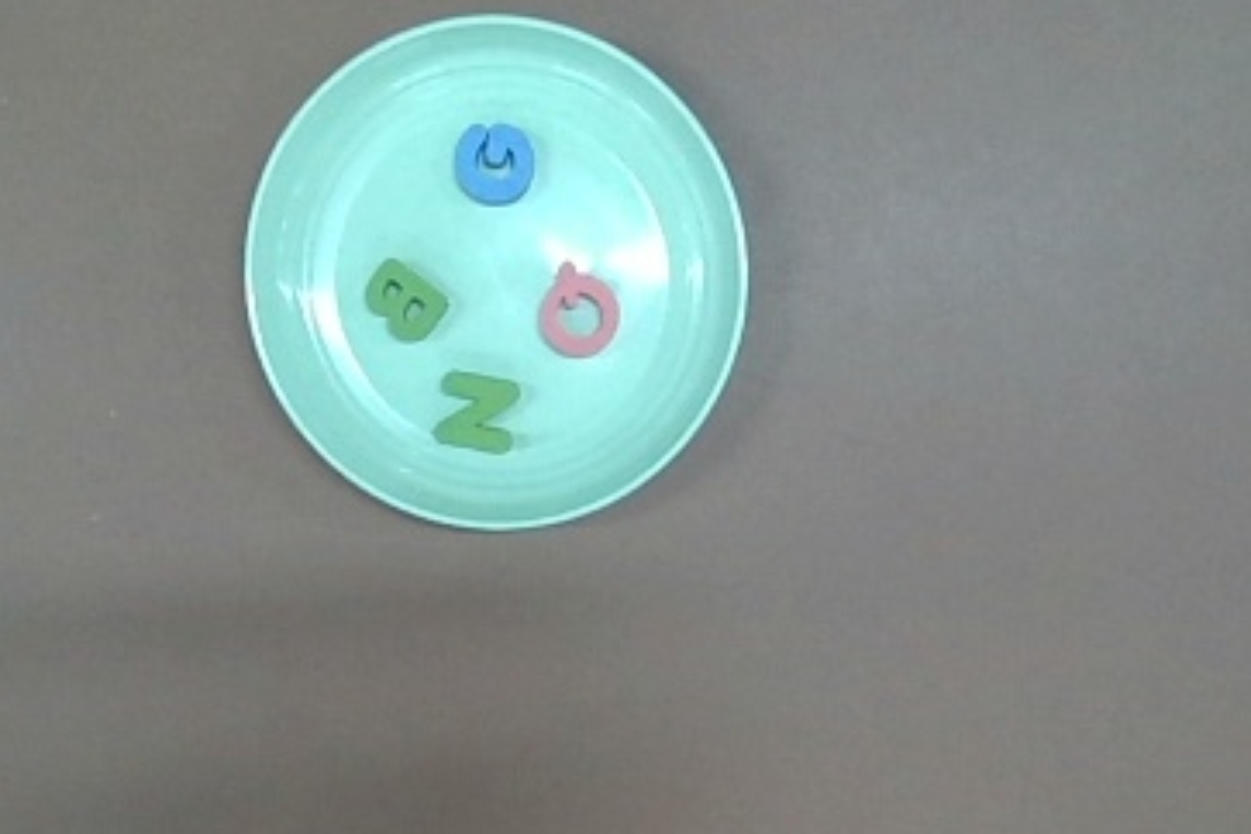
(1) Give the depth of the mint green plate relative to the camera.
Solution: 0.534 metres
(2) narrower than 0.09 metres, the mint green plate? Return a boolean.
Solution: false
